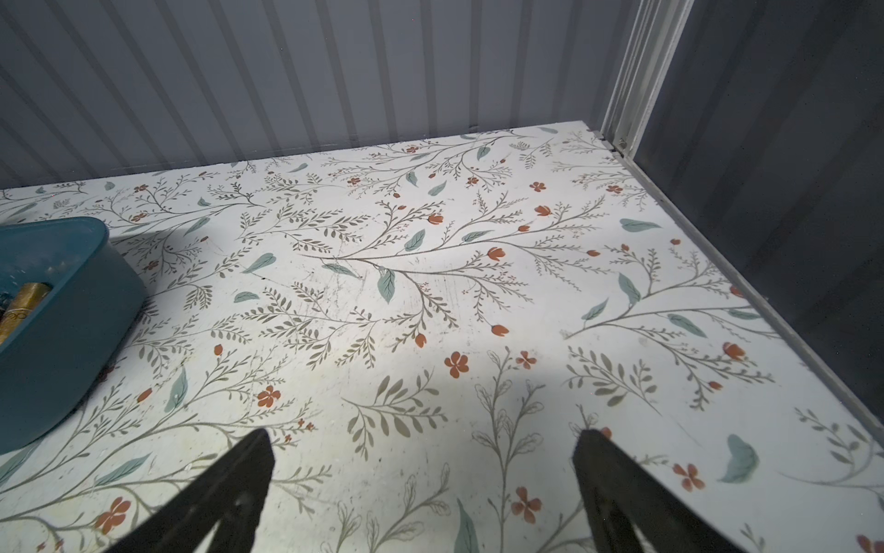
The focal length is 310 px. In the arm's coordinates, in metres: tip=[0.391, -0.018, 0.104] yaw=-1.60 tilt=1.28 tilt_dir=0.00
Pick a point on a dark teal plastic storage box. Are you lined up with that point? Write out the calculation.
Dark teal plastic storage box: pixel (96, 271)
Going straight down, the gripper lands at: (442, 517)
Offset right in the image ~ -0.245 m
Offset up in the image ~ 0.125 m
Image right, in the arm's axes = (cos(yaw), sin(yaw)) = (cos(-1.60), sin(-1.60)) = (-0.029, -1.000)
Image up, in the arm's axes = (-sin(yaw), cos(yaw)) = (1.000, -0.029)
Move = offset right * image right + offset up * image up = -0.245 * (-0.029, -1.000) + 0.125 * (1.000, -0.029) = (0.132, 0.241) m
Target = tip + move = (0.391, -0.018) + (0.132, 0.241) = (0.523, 0.223) m
Length of the move = sqrt(0.132**2 + 0.241**2) = 0.275 m
Lined up (within 0.02 m)? 0.275 >= 0.02, so no
